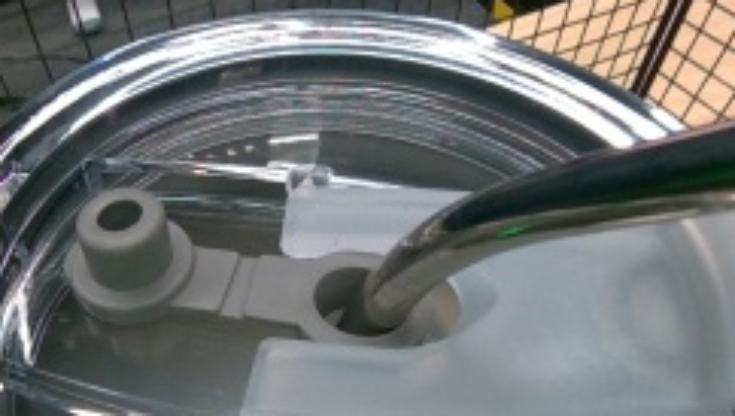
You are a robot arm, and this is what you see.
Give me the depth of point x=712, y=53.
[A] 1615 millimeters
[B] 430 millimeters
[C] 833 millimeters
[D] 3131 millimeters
B
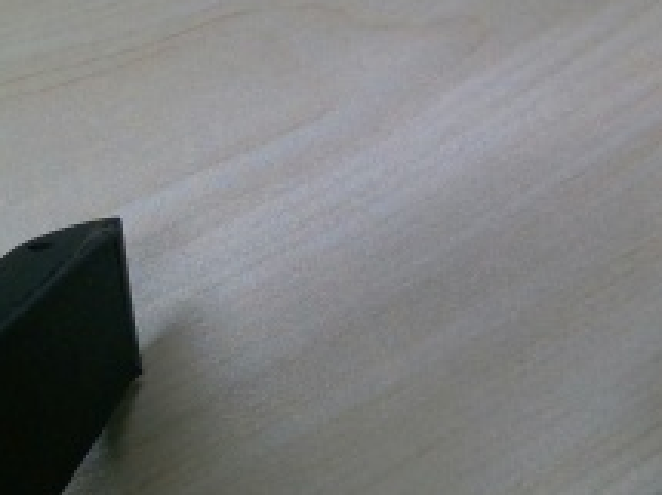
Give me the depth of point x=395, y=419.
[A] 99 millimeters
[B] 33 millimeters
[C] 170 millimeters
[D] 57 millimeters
A
